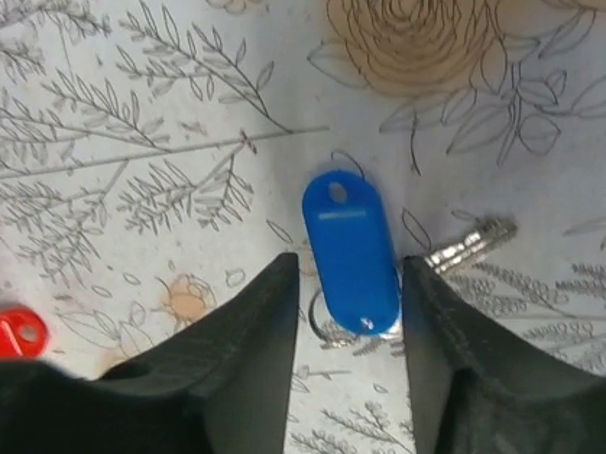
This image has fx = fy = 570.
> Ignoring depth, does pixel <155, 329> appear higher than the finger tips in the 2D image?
No.
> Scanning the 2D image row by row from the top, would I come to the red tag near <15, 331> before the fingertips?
No.
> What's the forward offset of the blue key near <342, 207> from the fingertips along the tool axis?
The blue key near <342, 207>: 1.2 centimeters.
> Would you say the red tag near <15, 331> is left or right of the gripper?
Looks like left.
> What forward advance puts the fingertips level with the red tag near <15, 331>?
Around 1.4 centimeters to go.
